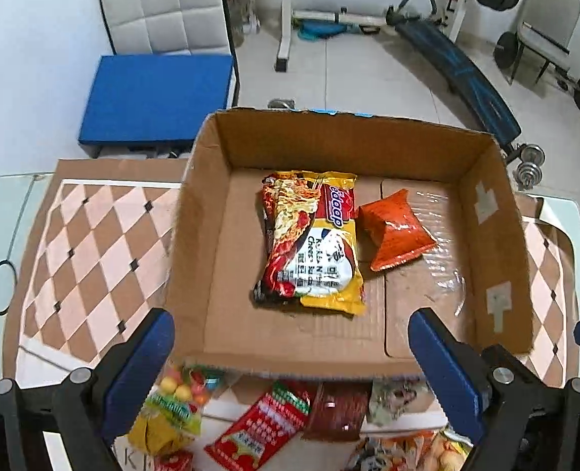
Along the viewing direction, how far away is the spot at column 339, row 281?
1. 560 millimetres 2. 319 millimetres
2
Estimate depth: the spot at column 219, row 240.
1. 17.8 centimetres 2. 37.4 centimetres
2
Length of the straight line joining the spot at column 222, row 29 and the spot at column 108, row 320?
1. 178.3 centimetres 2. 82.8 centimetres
2
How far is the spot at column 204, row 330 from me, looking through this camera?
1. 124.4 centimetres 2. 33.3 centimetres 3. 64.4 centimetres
2
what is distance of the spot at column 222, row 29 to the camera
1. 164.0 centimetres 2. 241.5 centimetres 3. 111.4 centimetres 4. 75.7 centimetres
4
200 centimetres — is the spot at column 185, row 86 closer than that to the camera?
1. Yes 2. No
1
